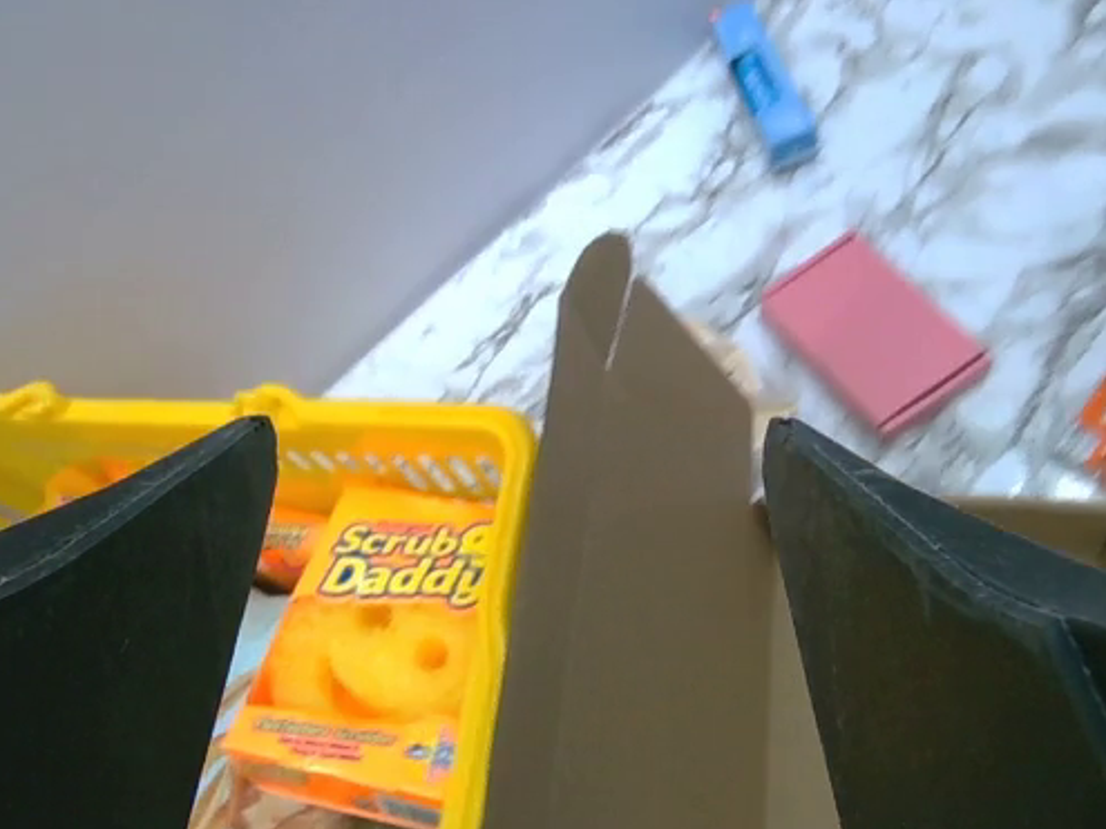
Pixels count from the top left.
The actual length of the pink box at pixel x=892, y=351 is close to 128 millimetres.
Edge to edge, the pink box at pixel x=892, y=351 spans 84 millimetres.
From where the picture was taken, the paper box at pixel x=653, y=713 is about 374 millimetres away.
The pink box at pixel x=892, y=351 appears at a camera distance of 549 millimetres.
